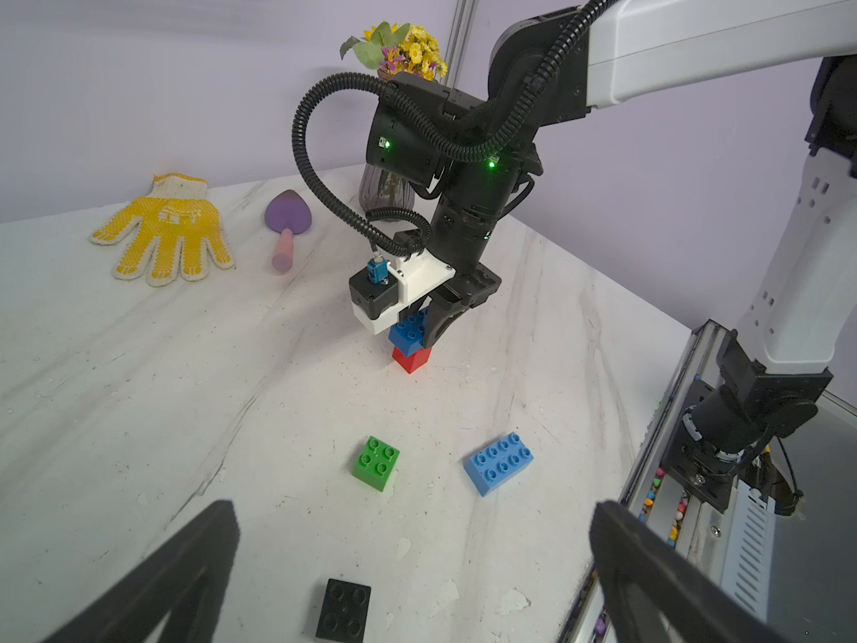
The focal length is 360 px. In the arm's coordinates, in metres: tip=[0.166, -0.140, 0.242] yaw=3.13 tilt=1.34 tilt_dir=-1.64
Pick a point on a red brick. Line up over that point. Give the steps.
Red brick: at (412, 360)
Spot straight below the gripper: below the picture
Offset right in the picture ≈ 0.038 m
Offset up in the picture ≈ 0.247 m
Picture right, in the arm's axes = (cos(yaw), sin(yaw)) = (cos(3.13), sin(3.13)) = (-1.000, 0.012)
Picture up, in the arm's axes = (-sin(yaw), cos(yaw)) = (-0.012, -1.000)
Move = offset right · picture right + offset up · picture up = 0.038 · (-1.000, 0.012) + 0.247 · (-0.012, -1.000) = (-0.041, -0.247) m
Target = tip + move = (0.166, -0.140) + (-0.041, -0.247) = (0.125, -0.387) m
Length of the move = √((-0.041)² + (-0.247)²) = 0.250 m
Lined up before the move (within 0.02 m)? 0.250 ≥ 0.02, so no
